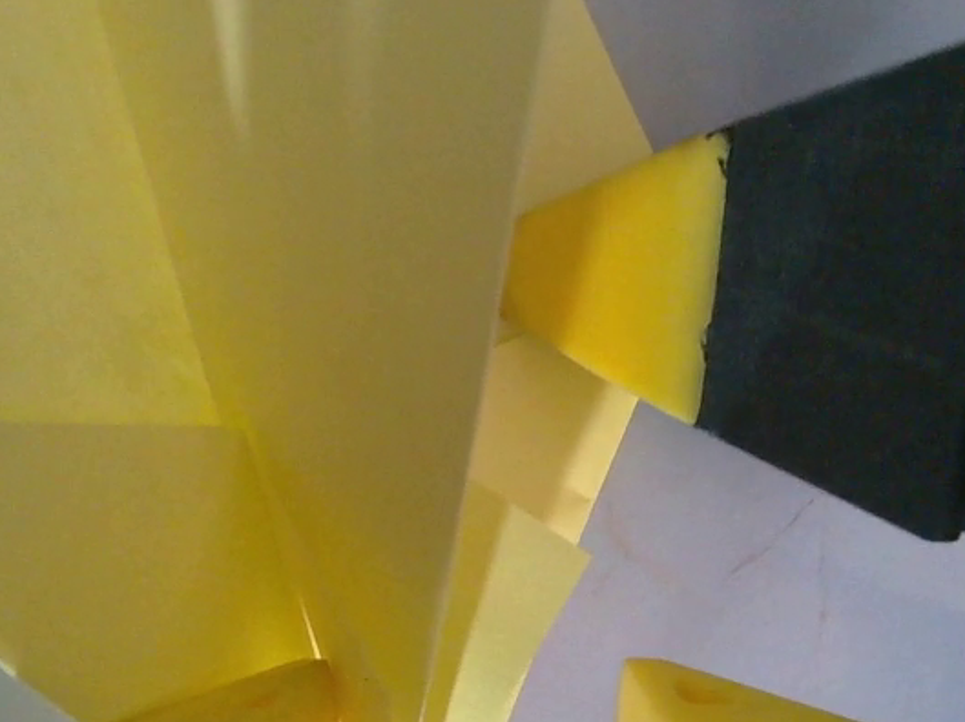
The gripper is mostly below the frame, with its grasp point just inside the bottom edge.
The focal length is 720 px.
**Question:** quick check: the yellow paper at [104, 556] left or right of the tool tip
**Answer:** Left

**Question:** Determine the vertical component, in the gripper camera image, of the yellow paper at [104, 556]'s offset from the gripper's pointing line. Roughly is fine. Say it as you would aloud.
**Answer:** Up: two centimetres

